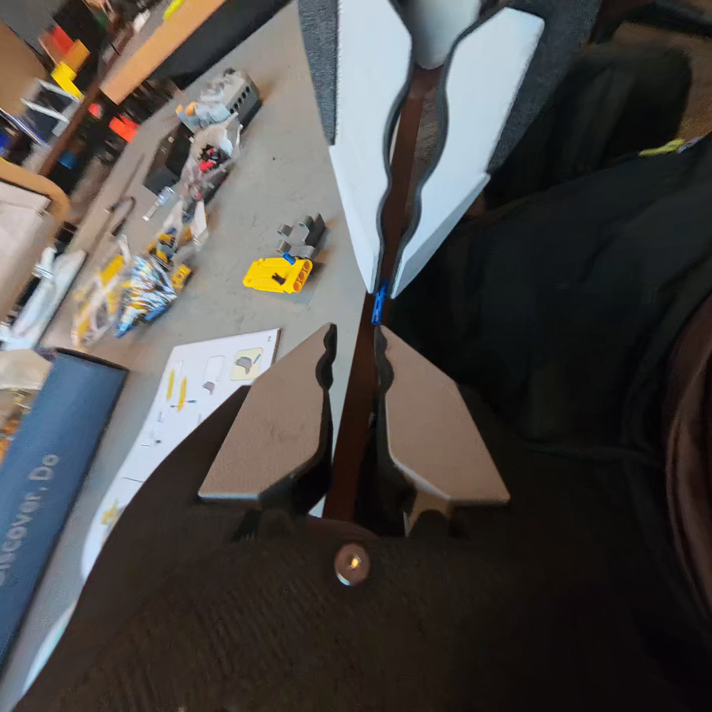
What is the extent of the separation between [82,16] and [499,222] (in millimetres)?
4929

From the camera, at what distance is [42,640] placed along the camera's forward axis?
8.29 inches

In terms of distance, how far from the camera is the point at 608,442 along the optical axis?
17.9 cm

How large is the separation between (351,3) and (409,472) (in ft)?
0.459

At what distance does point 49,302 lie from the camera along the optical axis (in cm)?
52.2

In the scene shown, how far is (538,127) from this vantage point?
0.529 meters

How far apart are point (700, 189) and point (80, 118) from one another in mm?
2275

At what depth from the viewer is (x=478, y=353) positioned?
274 mm

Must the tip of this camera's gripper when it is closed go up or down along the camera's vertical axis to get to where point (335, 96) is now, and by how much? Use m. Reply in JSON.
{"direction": "up", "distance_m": 0.077}

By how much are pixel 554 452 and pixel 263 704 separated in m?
0.215

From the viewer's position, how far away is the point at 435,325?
30.8 cm

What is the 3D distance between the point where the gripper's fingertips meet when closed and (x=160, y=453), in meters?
0.176

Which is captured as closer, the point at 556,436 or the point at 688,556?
the point at 688,556

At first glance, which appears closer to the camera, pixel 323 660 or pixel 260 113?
pixel 323 660

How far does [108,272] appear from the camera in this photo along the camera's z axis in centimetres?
44.0

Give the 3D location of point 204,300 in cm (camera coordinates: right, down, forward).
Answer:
(-14.0, -5.2, 27.6)

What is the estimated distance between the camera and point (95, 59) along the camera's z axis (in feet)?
5.159

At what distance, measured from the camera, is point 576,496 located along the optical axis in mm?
179

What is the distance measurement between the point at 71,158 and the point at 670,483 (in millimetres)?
2400

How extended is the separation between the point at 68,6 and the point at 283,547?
5035 millimetres

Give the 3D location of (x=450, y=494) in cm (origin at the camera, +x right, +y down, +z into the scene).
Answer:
(2.0, 3.0, 6.4)

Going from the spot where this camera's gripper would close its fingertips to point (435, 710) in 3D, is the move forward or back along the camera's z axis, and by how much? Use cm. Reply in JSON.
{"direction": "back", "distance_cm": 11.5}

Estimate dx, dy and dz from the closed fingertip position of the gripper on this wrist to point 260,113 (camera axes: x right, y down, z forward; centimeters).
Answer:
(-11.9, -28.7, 22.0)

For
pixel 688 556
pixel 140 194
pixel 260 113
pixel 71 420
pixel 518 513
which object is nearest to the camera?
pixel 518 513

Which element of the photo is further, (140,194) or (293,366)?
(140,194)

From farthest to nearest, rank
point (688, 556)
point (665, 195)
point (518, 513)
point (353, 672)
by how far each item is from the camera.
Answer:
point (665, 195) > point (688, 556) > point (518, 513) > point (353, 672)

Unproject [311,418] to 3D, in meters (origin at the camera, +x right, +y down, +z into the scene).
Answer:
(-0.012, 0.017, 0.083)
